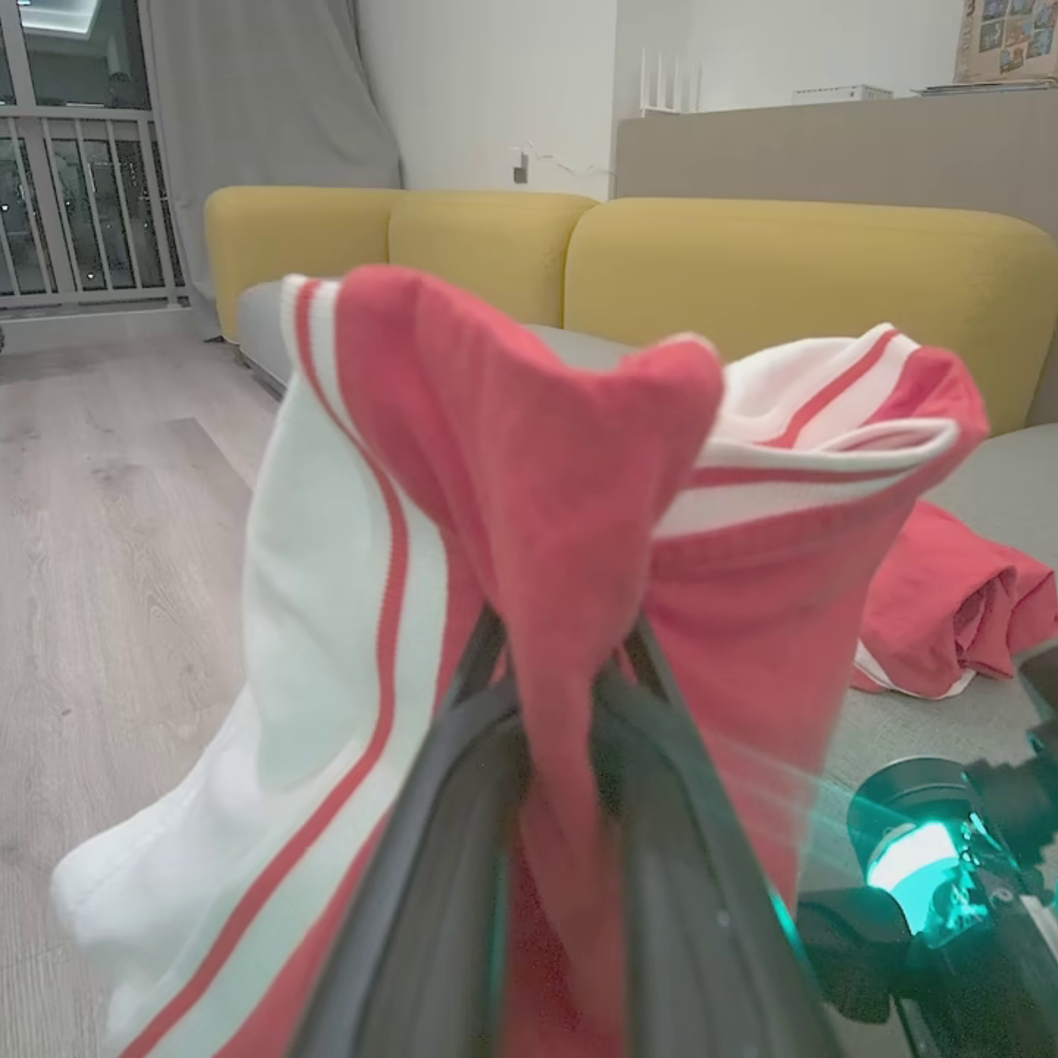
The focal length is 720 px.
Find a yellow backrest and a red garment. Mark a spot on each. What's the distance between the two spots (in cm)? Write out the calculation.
Yellow backrest: at (758, 274), depth ~ 145.6 cm
Red garment: at (961, 597), depth ~ 46.9 cm
Offset in the image plane ~ 54.1 cm
Depth offset = 145.6 - 46.9 = 98.7 cm
Straight-line distance = sqrt(offset in the image plane**2 + depth offset**2) = sqrt(54.1**2 + 98.7**2) = 112.6 cm
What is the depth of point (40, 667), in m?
1.07
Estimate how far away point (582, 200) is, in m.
2.02
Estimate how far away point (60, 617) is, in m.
1.19
